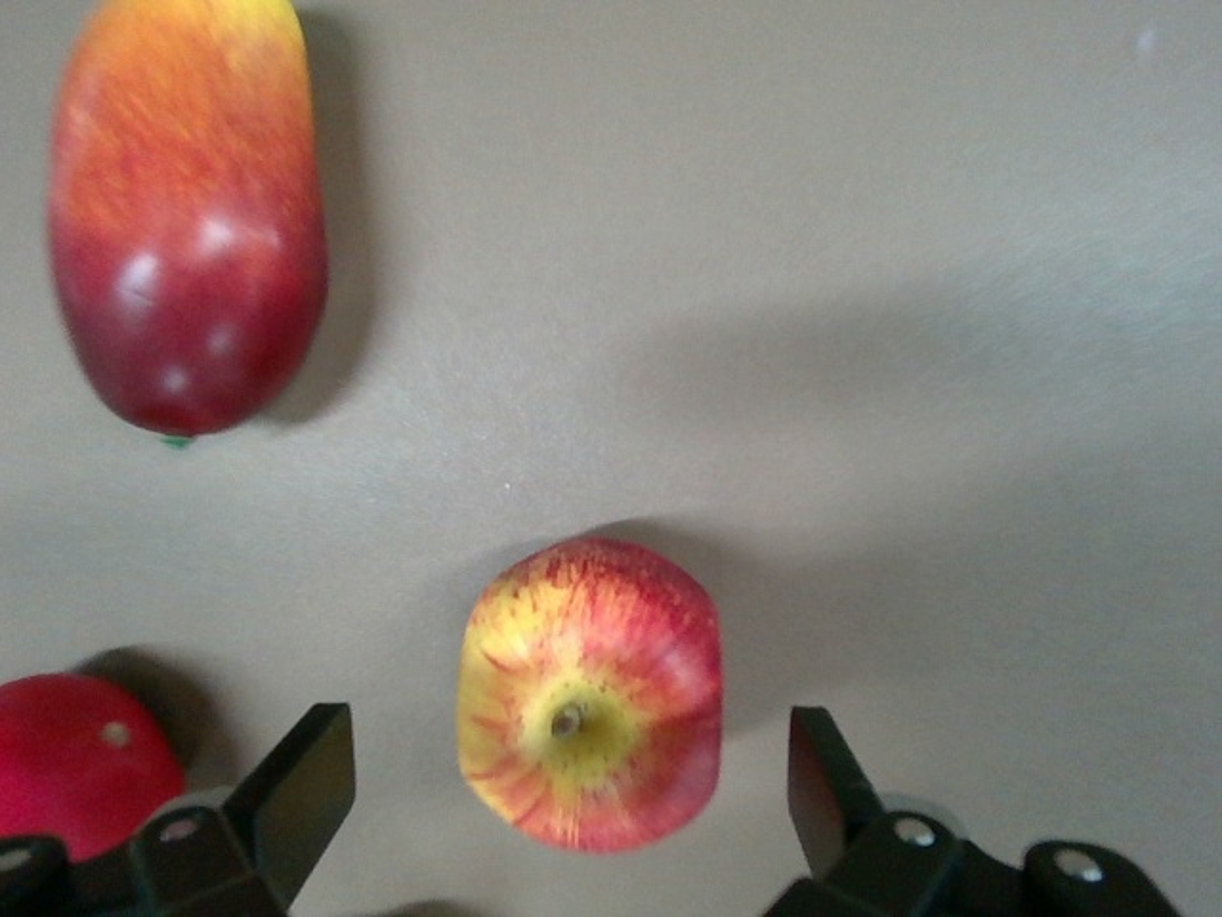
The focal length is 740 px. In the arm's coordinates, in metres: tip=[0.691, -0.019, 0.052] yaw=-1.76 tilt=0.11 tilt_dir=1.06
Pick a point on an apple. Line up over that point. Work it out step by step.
Apple: pixel (589, 694)
Going straight down, the gripper lands at: (570, 746)
Gap right in the picture ≈ 0.005 m
Gap up in the picture ≈ 0.013 m
Picture right, in the arm's axes = (cos(yaw), sin(yaw)) = (cos(-1.76), sin(-1.76)) = (-0.188, -0.982)
Picture up, in the arm's axes = (-sin(yaw), cos(yaw)) = (0.982, -0.188)
Move = gap right × picture right + gap up × picture up = 0.005 × (-0.188, -0.982) + 0.013 × (0.982, -0.188) = (0.012, -0.007) m
Goal = tip + move = (0.691, -0.019) + (0.012, -0.007) = (0.703, -0.026) m
Distance to move = √(0.012² + (-0.007)²) = 0.014 m
Lined up before moving (within 0.02 m)? 0.014 < 0.02, so yes
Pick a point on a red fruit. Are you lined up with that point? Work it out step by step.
Red fruit: pixel (77, 767)
Going straight down, the gripper lands at: (570, 746)
Gap right in the picture ≈ -0.136 m
Gap up in the picture ≈ -0.016 m
Picture right, in the arm's axes = (cos(yaw), sin(yaw)) = (cos(-1.76), sin(-1.76)) = (-0.188, -0.982)
Picture up, in the arm's axes = (-sin(yaw), cos(yaw)) = (0.982, -0.188)
Move = gap right × picture right + gap up × picture up = -0.136 × (-0.188, -0.982) + (-0.016) × (0.982, -0.188) = (0.010, 0.137) m
Goal = tip + move = (0.691, -0.019) + (0.010, 0.137) = (0.701, 0.118) m
Distance to move = √(0.010² + 0.137²) = 0.137 m
Lined up (within 0.02 m)? 0.137 ≥ 0.02, so no
